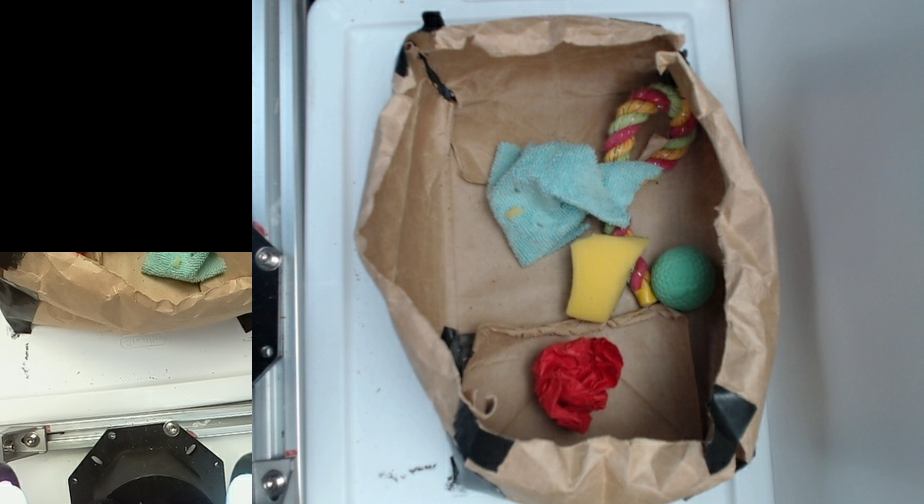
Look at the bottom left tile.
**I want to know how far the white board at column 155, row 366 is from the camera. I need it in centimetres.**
roughly 30.0 centimetres

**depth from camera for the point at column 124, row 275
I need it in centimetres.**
roughly 28.4 centimetres

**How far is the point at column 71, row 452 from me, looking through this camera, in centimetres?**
roughly 31.5 centimetres

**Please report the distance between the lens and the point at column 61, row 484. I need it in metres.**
roughly 0.315 metres

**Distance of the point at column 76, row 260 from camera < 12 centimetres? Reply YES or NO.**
NO

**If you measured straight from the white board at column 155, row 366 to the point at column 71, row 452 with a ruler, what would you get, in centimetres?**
roughly 13.6 centimetres

